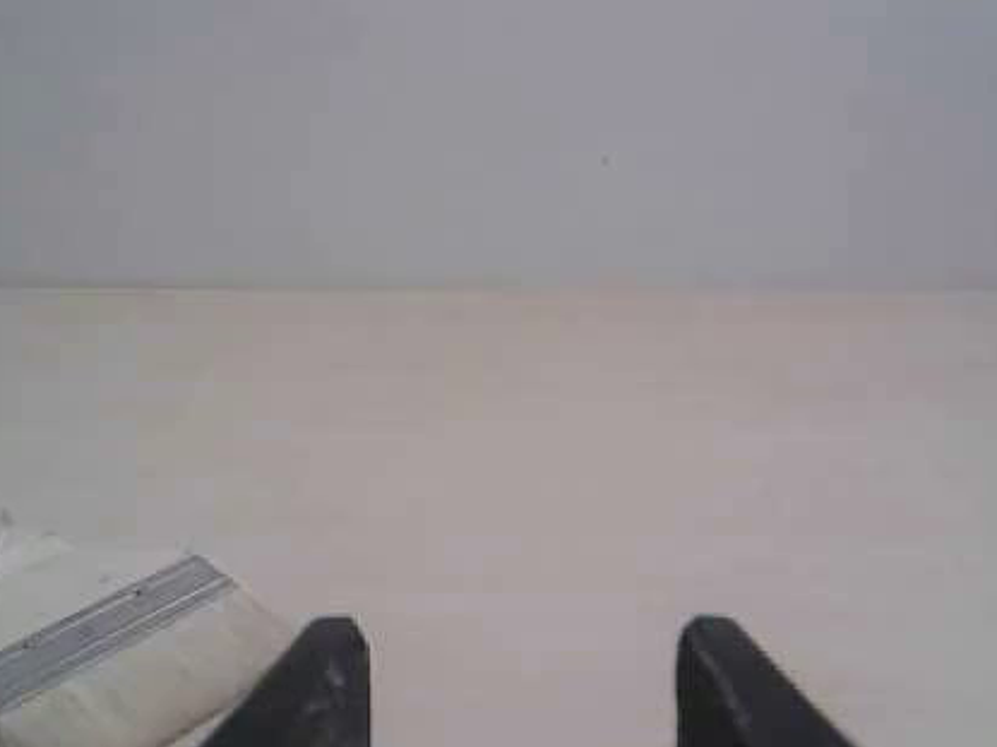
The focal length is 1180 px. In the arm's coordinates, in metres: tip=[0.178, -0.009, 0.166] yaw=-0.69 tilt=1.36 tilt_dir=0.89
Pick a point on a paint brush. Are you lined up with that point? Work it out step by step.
Paint brush: pixel (63, 623)
Going straight down, the gripper lands: below the picture
Gap right in the picture ~ -0.155 m
Gap up in the picture ~ 0.224 m
Picture right, in the arm's axes = (cos(yaw), sin(yaw)) = (cos(-0.69), sin(-0.69)) = (0.771, -0.637)
Picture up, in the arm's axes = (-sin(yaw), cos(yaw)) = (0.637, 0.771)
Move = gap right * picture right + gap up * picture up = -0.155 * (0.771, -0.637) + 0.224 * (0.637, 0.771) = (0.023, 0.271) m
New position = tip + move = (0.178, -0.009) + (0.023, 0.271) = (0.201, 0.262) m
Length of the move = sqrt(0.023**2 + 0.271**2) = 0.272 m
Lined up (within 0.02 m)? 0.272 >= 0.02, so no
